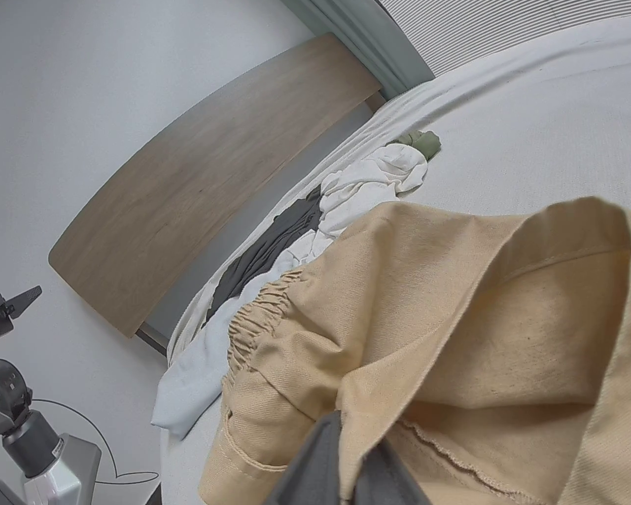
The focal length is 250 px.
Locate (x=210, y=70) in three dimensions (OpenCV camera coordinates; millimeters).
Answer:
(-442, -747, 908)

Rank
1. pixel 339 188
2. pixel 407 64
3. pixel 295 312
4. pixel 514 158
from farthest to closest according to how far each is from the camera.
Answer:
pixel 407 64
pixel 339 188
pixel 514 158
pixel 295 312

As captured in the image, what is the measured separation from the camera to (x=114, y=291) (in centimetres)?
69.9

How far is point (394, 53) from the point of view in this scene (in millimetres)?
968

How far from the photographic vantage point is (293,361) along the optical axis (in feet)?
0.32

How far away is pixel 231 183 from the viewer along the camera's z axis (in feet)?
2.85

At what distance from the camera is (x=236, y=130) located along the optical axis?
88.3 centimetres

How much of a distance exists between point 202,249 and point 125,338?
45.1cm

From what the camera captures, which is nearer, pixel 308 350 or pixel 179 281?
pixel 308 350

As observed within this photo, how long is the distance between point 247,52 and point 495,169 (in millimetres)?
1211

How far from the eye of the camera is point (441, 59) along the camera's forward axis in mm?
927

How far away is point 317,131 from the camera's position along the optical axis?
1.01 metres

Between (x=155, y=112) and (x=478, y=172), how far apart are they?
3.509ft

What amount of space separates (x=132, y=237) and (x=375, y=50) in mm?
1245

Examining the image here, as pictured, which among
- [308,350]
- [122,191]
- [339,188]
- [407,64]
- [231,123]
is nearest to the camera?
[308,350]

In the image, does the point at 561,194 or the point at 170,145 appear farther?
the point at 170,145

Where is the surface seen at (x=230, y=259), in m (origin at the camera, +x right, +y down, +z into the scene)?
(-0.232, 0.017, 0.689)

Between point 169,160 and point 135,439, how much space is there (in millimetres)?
968

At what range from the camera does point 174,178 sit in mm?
793

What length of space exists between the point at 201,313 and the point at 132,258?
0.34m

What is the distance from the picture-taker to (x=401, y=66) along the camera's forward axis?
100.1cm

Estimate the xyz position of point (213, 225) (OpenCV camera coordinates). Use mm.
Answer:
(-341, -93, 838)
